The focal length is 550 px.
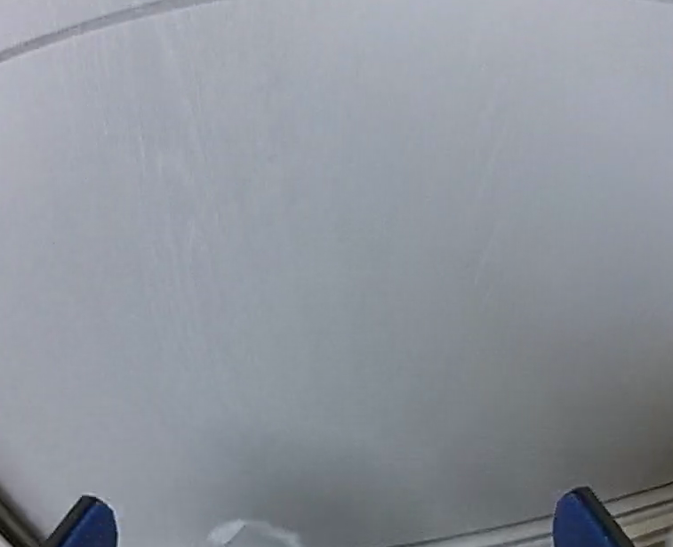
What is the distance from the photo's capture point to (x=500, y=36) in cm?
28.1

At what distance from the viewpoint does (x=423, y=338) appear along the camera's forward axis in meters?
0.39

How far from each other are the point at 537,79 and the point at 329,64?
0.12 metres

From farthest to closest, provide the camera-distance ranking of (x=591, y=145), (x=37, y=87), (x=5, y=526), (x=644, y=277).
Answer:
(x=5, y=526) > (x=644, y=277) > (x=591, y=145) > (x=37, y=87)

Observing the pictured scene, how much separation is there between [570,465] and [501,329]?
0.742ft

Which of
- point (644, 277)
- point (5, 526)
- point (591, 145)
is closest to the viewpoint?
point (591, 145)

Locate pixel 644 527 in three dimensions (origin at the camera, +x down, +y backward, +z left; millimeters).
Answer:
(300, -538, -385)

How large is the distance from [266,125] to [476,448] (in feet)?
1.12

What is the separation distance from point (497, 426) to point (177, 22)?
0.40m

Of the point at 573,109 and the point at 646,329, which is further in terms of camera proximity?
the point at 646,329

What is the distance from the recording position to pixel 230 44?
27.2 cm

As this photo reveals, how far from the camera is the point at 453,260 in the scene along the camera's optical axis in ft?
1.18

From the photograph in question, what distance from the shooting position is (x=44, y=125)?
280 millimetres

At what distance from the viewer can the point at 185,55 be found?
27.2cm

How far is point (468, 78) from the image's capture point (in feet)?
0.97

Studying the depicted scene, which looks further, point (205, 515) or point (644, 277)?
point (205, 515)

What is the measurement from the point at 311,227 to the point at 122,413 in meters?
0.22

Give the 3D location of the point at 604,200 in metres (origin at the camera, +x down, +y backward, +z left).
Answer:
(-0.055, -0.342, -0.184)

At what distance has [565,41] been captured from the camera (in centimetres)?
28.4

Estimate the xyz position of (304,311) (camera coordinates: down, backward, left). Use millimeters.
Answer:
(26, -370, 22)

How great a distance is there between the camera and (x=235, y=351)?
15.06 inches

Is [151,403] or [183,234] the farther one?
[151,403]

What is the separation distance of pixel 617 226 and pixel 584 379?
0.494 ft
